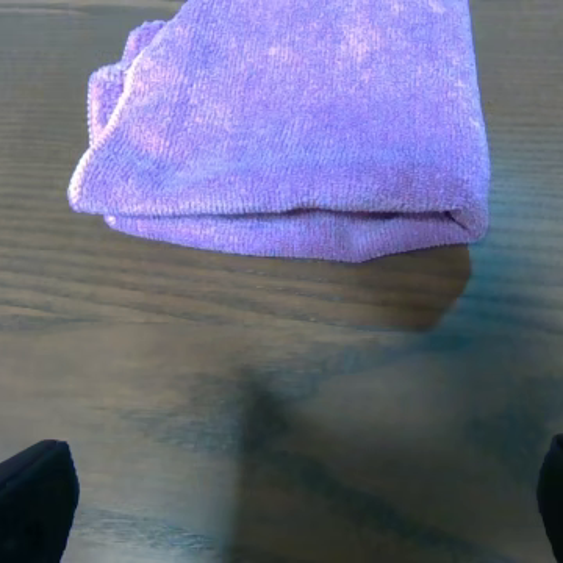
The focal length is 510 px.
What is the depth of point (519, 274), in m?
0.188
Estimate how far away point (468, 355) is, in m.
0.178
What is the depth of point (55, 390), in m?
0.189
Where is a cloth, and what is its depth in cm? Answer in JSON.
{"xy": [288, 143], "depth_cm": 18.2}
